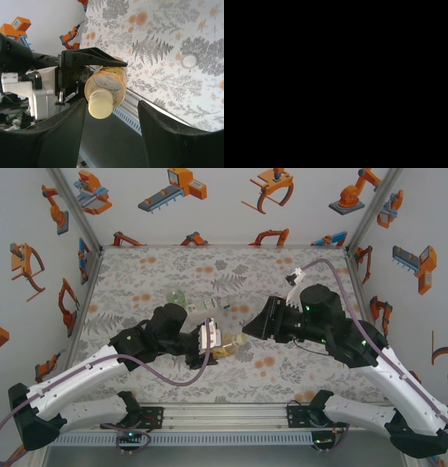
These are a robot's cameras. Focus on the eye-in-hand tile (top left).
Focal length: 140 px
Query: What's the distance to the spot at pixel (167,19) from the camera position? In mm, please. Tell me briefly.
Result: The distance from the camera to the spot at pixel (167,19) is 425mm.
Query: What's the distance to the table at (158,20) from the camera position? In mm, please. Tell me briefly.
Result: The distance from the camera to the table at (158,20) is 445mm.
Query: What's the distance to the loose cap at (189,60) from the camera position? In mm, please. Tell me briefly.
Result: The distance from the camera to the loose cap at (189,60) is 384mm.
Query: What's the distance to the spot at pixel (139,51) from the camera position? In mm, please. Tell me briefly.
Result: The distance from the camera to the spot at pixel (139,51) is 501mm.
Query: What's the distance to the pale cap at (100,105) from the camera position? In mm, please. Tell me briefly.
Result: The distance from the camera to the pale cap at (100,105) is 164mm.
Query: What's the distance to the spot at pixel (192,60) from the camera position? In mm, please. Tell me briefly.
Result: The distance from the camera to the spot at pixel (192,60) is 379mm.
